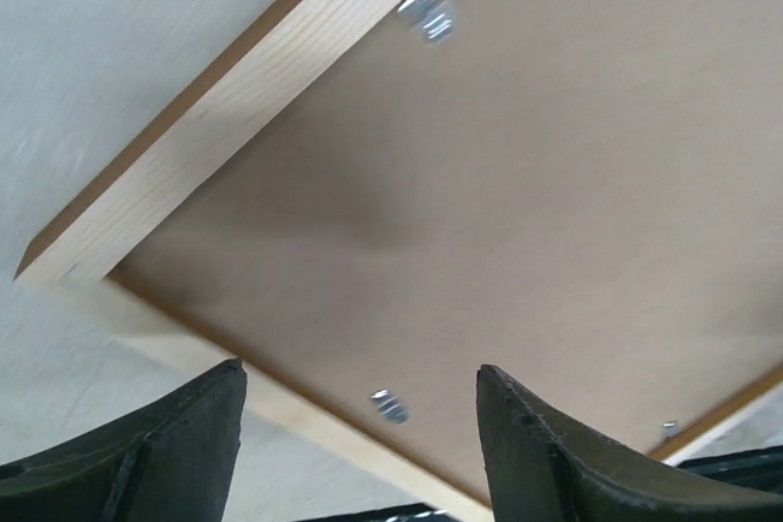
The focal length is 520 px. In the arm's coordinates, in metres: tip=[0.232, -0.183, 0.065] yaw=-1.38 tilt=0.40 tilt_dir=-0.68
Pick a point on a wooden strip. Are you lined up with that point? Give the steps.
Wooden strip: at (312, 24)
Where the gripper would land: (324, 283)
Offset right in the picture ~ 0.000 m
Offset up in the picture ~ 0.086 m
Picture right, in the arm's axes = (cos(yaw), sin(yaw)) = (cos(-1.38), sin(-1.38)) = (0.190, -0.982)
Picture up, in the arm's axes = (-sin(yaw), cos(yaw)) = (0.982, 0.190)
Move = offset right * picture right + offset up * picture up = 0.000 * (0.190, -0.982) + 0.086 * (0.982, 0.190) = (0.084, 0.016) m
Target = tip + move = (0.232, -0.183) + (0.084, 0.016) = (0.316, -0.167) m
Distance to move = sqrt(0.084**2 + 0.016**2) = 0.086 m
Lined up (within 0.02 m)? 0.086 >= 0.02, so no
